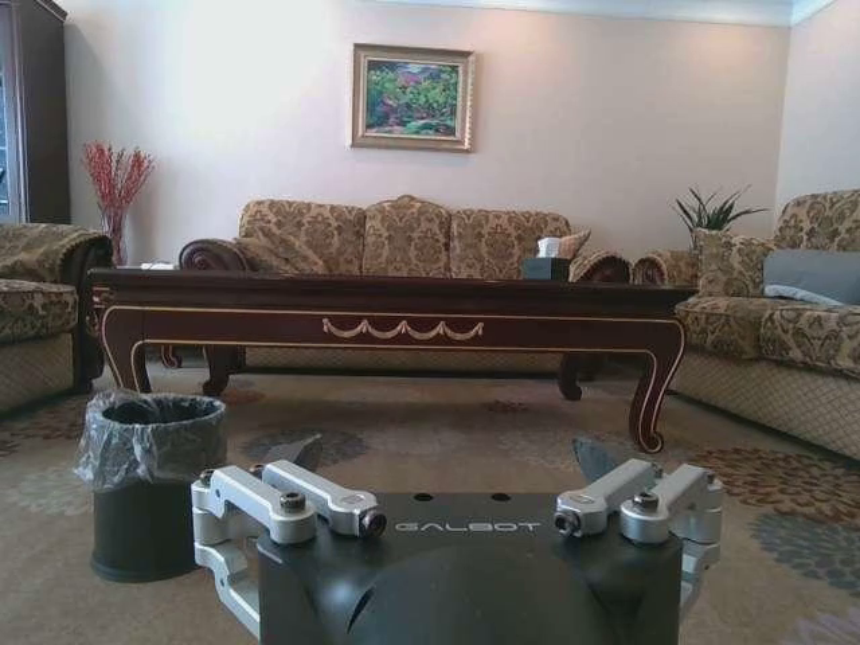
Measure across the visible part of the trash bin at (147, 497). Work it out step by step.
True size ≈ 32.3 cm
Endpoints: (143, 581), (154, 396)
Size in pixels = √((154 − 143)² + (581 − 396)²) = 185 px
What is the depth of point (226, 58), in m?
3.300
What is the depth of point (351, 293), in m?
1.446
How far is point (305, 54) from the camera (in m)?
3.332
